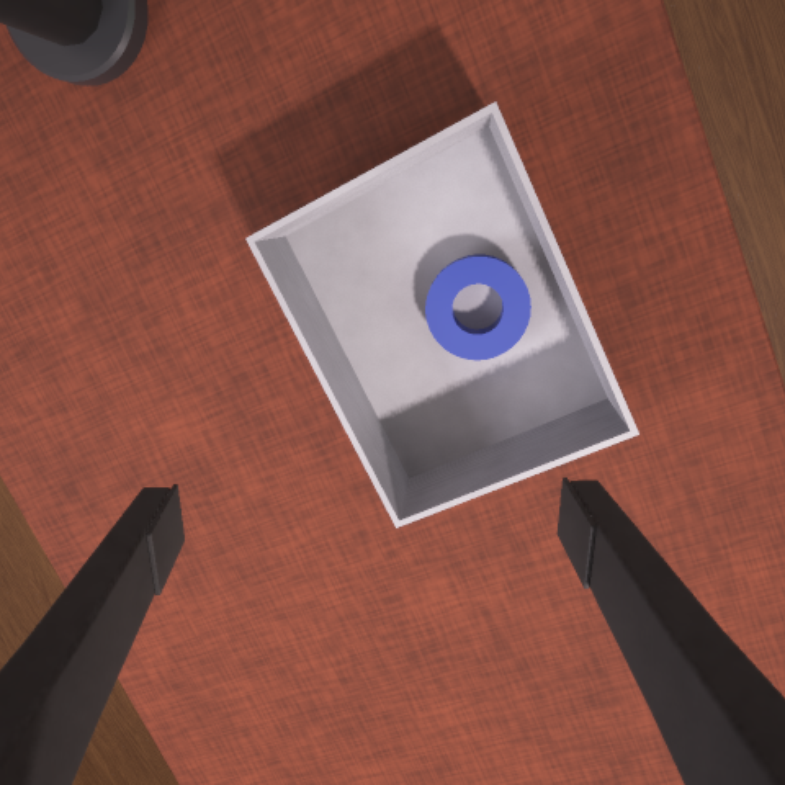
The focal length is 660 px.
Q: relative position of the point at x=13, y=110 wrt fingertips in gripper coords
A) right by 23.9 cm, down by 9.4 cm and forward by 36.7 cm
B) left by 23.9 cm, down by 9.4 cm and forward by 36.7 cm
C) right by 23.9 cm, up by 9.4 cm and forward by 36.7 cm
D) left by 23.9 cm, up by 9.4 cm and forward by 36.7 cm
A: D) left by 23.9 cm, up by 9.4 cm and forward by 36.7 cm
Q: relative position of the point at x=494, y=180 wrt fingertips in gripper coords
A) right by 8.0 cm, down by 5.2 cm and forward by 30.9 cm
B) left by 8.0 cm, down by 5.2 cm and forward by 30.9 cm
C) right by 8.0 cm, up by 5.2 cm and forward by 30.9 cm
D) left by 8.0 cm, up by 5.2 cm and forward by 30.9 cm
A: C) right by 8.0 cm, up by 5.2 cm and forward by 30.9 cm
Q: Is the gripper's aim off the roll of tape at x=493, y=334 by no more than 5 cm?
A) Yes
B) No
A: B) No
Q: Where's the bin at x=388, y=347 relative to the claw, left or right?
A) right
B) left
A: A) right
